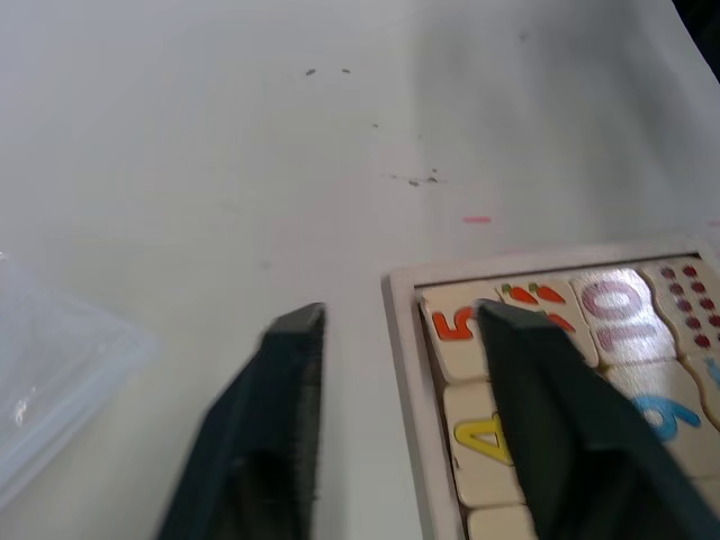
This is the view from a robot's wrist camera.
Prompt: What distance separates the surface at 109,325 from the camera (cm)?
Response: 16.4

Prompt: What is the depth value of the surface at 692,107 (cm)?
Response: 21.7

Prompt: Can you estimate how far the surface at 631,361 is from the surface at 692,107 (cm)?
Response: 14.9

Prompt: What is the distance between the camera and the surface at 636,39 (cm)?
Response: 24.4

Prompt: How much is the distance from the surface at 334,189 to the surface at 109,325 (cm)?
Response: 10.4

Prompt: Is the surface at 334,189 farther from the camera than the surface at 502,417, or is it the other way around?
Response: surface at 334,189

